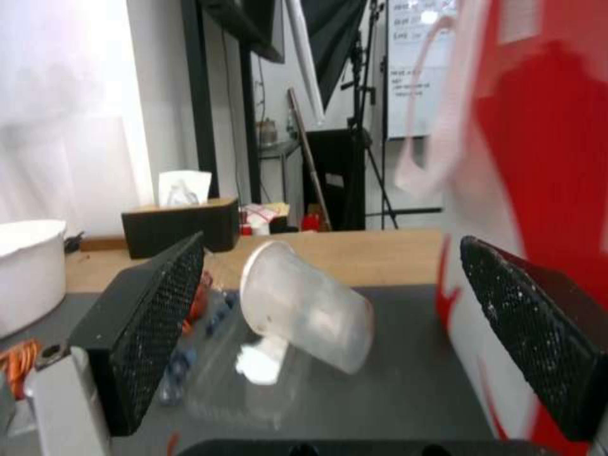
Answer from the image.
1. Compute the depth of the surface at column 234, row 303 in camera coordinates.
[a] 3.7 inches
[b] 8.0 inches
[c] 38.1 inches
[d] 17.5 inches
d
2. Which sits closer to the camera, the surface at column 548, row 171 or the surface at column 315, row 218, in this frame?
[a] the surface at column 548, row 171
[b] the surface at column 315, row 218
a
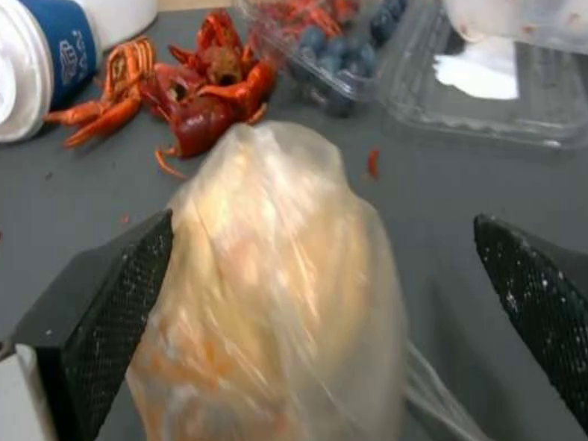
3. Compute the depth of the surface at column 557, row 128 in camera coordinates.
[a] 4.0 inches
[b] 7.8 inches
[c] 2.0 inches
[d] 15.3 inches
b
4. Which sits closer to the camera, the surface at column 536, row 122 or the surface at column 507, row 346, in this frame?
[a] the surface at column 507, row 346
[b] the surface at column 536, row 122
a
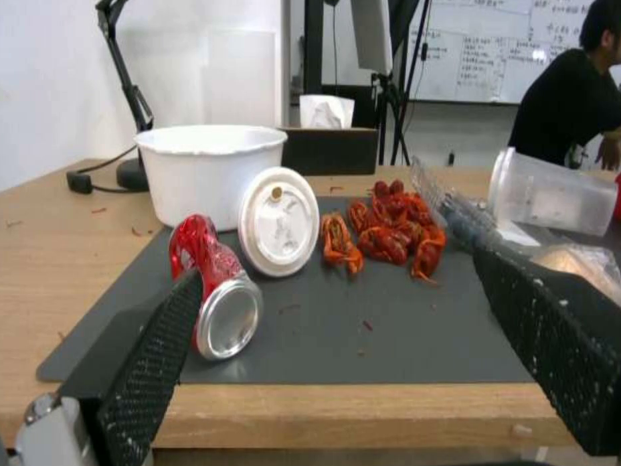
5. Compute the depth of the surface at column 347, row 31 in camera coordinates.
[a] 26.7 inches
[b] 188.1 inches
[c] 51.2 inches
[d] 98.1 inches
d
6. Which sits closer to the camera, the surface at column 561, row 144 or the surface at column 478, row 380, in this frame?
[a] the surface at column 478, row 380
[b] the surface at column 561, row 144
a
